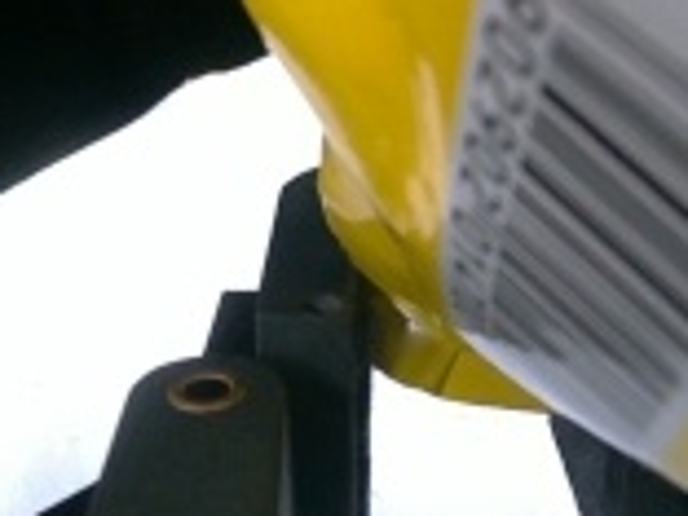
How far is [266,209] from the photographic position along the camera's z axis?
0.319 m

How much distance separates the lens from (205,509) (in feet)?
0.204

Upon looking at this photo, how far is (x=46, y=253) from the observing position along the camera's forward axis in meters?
0.331

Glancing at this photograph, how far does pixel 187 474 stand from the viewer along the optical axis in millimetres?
65

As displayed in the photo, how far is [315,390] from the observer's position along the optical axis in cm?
8.1

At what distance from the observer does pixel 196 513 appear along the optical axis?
0.062 m

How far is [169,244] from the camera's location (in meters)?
0.319
